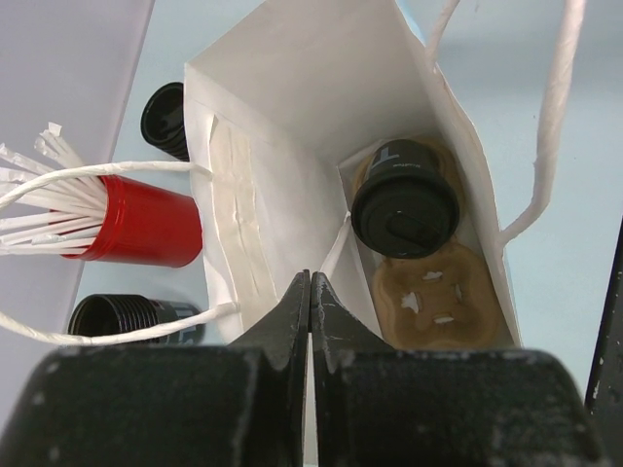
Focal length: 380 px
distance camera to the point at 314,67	0.246 m
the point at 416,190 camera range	0.294 m
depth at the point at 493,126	0.389 m
